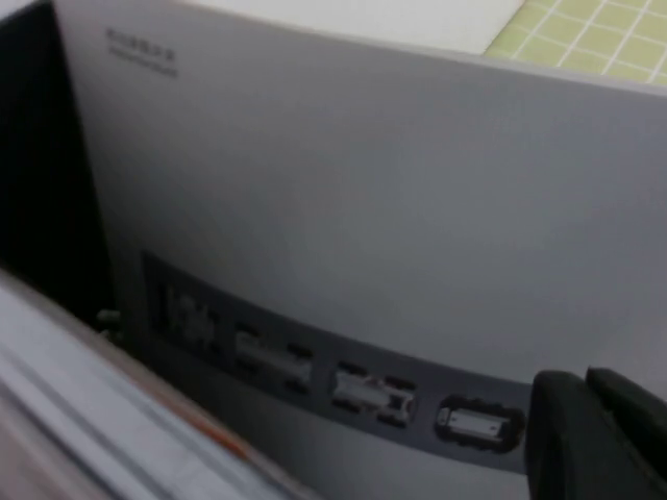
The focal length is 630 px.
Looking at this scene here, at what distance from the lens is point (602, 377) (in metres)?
0.11

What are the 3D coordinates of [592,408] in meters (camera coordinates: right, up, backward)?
(0.039, -0.023, -0.097)

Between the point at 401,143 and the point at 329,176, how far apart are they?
0.02 m

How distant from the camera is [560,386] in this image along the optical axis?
0.344 feet

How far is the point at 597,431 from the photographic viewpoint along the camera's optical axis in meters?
0.09

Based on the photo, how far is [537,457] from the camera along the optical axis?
0.358ft

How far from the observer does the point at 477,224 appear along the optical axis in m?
0.15

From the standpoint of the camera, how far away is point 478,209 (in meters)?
0.15

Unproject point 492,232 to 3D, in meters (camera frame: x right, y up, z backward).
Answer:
(0.038, 0.006, -0.153)

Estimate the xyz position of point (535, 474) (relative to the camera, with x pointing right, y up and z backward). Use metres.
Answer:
(0.034, -0.038, -0.111)

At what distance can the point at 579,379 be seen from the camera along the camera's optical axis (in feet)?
0.36

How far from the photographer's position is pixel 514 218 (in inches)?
5.86

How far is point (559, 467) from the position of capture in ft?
0.30
